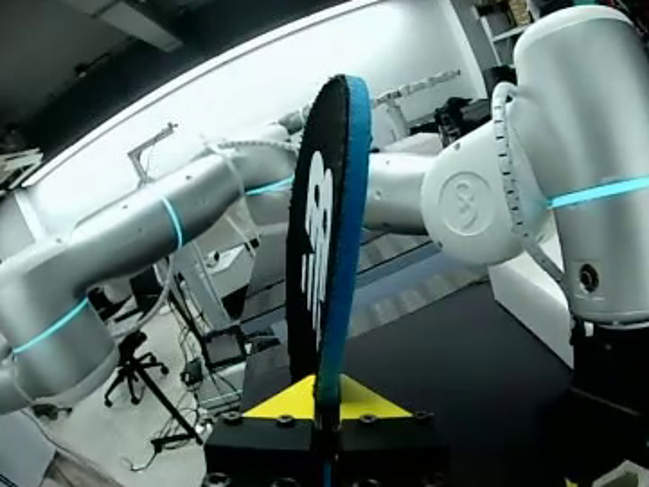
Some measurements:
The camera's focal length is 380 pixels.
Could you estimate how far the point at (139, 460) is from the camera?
About 1.879 m.
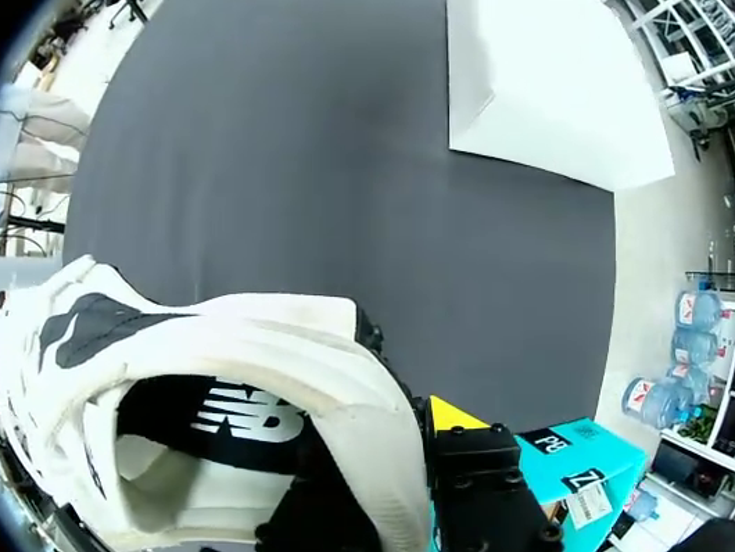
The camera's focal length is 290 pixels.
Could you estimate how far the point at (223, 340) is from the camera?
About 0.072 m.
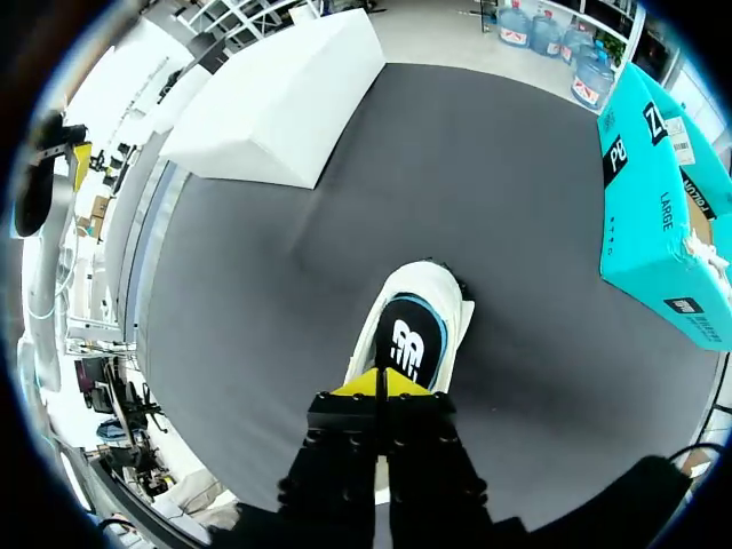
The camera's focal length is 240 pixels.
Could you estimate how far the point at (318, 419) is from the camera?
About 0.068 m.
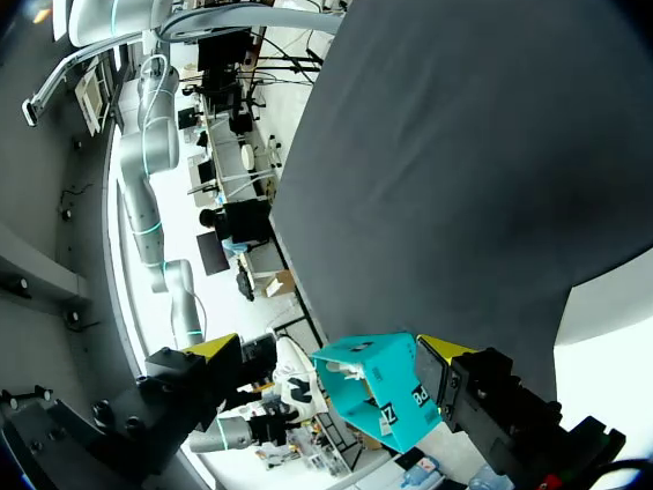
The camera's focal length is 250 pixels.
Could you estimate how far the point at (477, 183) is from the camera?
About 0.304 m.
